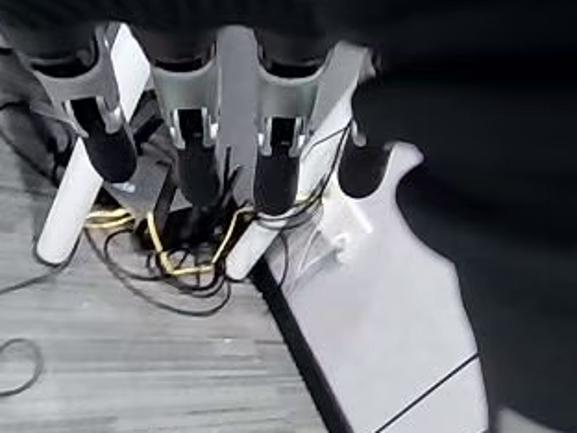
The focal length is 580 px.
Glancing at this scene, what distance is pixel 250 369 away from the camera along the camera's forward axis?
38.98 inches

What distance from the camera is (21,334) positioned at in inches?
31.48

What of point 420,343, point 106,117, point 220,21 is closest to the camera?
point 220,21

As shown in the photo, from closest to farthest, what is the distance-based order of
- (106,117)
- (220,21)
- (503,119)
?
1. (503,119)
2. (220,21)
3. (106,117)

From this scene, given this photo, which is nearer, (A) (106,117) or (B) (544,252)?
(B) (544,252)

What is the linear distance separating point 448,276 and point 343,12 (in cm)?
85.8

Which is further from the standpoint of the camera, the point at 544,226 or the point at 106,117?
the point at 106,117

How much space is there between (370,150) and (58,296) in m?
0.844

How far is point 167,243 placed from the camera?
1.084 m

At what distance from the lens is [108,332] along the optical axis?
88.5 centimetres

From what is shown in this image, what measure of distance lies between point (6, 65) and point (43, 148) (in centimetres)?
29.0

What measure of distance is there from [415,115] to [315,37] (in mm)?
32

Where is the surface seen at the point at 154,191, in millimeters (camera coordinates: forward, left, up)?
(1116, 259, 47)

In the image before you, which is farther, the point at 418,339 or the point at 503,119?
the point at 418,339

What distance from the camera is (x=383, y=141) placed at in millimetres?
76

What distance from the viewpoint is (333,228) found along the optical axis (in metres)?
1.064

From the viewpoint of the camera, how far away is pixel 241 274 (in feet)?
3.761

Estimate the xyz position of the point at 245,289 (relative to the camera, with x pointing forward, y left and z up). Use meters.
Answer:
(1.155, 0.087, -0.148)

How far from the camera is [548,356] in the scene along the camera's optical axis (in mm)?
68

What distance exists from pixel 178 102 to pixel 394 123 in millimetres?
93

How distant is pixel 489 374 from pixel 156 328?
3.013 feet

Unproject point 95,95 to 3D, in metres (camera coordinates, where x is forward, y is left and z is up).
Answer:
(0.135, 0.045, 0.028)

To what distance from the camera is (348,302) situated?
3.296 feet
